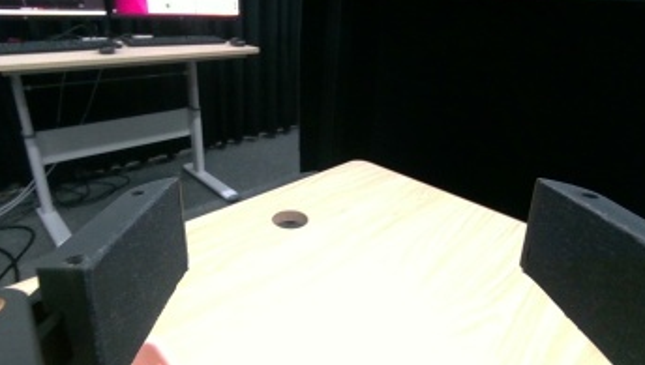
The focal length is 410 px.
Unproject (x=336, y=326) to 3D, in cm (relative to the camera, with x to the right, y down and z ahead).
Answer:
(1.4, 13.9, 39.5)

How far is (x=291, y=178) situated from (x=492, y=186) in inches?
46.22

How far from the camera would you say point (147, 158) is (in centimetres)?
243.6

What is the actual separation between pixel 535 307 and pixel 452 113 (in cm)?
119.3

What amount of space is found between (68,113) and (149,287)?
7.260ft

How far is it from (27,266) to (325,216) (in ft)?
4.867

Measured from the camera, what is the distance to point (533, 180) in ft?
4.424

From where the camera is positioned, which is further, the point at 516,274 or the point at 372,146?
the point at 372,146

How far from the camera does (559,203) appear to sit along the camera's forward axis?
0.294 ft

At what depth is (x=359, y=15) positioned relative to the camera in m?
1.658

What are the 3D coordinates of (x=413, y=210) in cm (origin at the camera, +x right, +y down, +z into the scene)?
(13.6, 4.1, 60.9)

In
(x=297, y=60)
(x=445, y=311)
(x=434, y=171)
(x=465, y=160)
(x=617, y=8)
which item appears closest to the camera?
(x=445, y=311)

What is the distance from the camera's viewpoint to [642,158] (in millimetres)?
1105

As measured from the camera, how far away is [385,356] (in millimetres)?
366

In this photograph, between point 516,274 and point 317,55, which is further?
point 317,55

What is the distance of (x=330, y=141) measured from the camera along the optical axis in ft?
6.001

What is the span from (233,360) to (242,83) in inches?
96.38

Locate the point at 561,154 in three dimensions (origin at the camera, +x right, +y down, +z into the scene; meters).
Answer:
(0.742, -0.088, 1.259)

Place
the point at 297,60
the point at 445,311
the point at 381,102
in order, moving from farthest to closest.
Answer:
the point at 297,60 → the point at 381,102 → the point at 445,311

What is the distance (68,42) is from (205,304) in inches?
61.05

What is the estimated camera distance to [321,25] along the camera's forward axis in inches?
66.55

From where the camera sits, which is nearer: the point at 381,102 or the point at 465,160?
the point at 465,160

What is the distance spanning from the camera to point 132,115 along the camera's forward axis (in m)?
2.110
